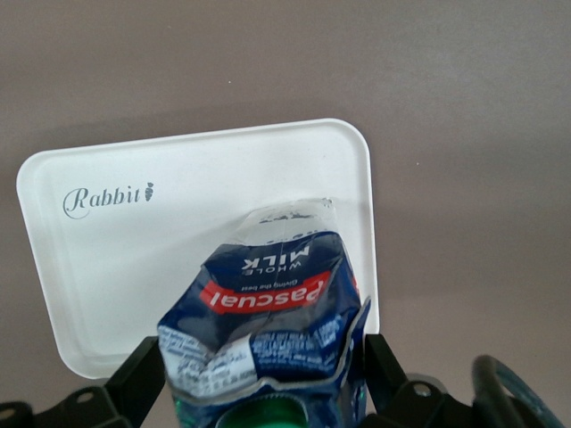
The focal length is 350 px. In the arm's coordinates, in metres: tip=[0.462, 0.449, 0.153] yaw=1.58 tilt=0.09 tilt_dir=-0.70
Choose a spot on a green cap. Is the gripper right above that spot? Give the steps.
Green cap: at (270, 410)
Where the gripper would land: (283, 252)
Error right in the image ≈ 0.009 m (as if seen from straight overhead; perspective puts the point's pixel left of the landing spot)
Error up in the image ≈ 0.013 m (as if seen from straight overhead; perspective puts the point's pixel below the landing spot)
Image right, in the arm's axes = (cos(yaw), sin(yaw)) = (cos(1.58), sin(1.58)) = (-0.009, 1.000)
Image up, in the arm's axes = (-sin(yaw), cos(yaw)) = (-1.000, -0.009)
Move = error right * image right + error up * image up = 0.009 * (-0.009, 1.000) + 0.013 * (-1.000, -0.009) = (-0.013, 0.009) m
New position = tip + move = (0.462, 0.449) + (-0.013, 0.009) = (0.449, 0.458) m
Length of the move = sqrt((-0.013)^2 + 0.009^2) = 0.016 m
Lined up (within 0.02 m)? 0.016 < 0.02, so yes
